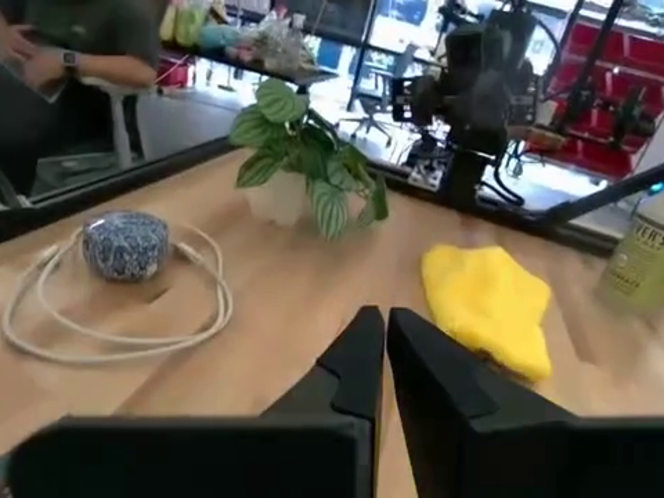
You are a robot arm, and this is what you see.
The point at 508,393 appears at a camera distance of 6 cm.
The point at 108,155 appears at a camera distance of 208 cm.
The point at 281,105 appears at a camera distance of 45 cm.
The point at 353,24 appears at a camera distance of 326 cm.
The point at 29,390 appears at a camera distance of 25 cm.
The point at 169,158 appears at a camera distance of 57 cm.
